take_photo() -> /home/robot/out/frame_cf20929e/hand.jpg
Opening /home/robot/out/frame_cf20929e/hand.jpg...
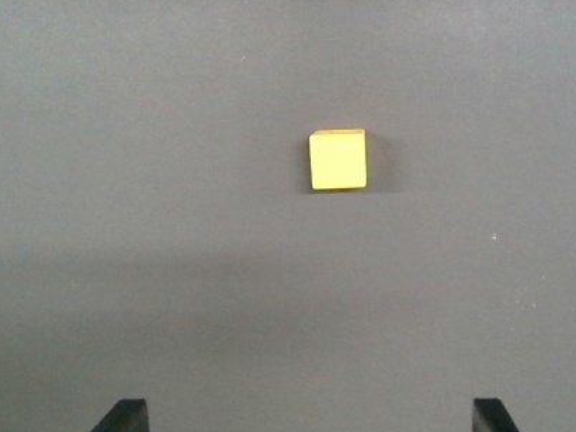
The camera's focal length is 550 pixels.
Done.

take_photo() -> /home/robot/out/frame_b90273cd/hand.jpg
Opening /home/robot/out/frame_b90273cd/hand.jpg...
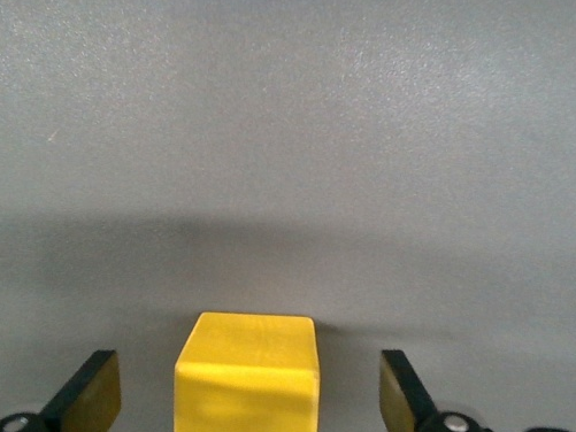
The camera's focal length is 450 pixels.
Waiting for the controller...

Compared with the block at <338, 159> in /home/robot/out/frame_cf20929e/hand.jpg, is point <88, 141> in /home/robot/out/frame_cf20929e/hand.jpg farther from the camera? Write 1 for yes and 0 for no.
1

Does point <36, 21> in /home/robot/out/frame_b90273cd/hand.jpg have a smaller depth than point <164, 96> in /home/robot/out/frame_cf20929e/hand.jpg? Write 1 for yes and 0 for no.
1

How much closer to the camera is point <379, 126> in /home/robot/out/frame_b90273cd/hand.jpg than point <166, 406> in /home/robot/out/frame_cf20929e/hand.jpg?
0.458 m

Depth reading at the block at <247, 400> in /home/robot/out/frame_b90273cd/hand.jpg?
approximately 0.140 m

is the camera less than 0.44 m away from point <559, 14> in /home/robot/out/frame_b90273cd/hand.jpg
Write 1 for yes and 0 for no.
1

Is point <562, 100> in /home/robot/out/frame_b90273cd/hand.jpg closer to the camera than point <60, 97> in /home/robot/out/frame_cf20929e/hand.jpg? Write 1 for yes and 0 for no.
1

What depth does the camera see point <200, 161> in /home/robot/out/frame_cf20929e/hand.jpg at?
approximately 0.577 m

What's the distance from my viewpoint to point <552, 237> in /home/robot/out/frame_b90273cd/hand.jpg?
approximately 0.195 m

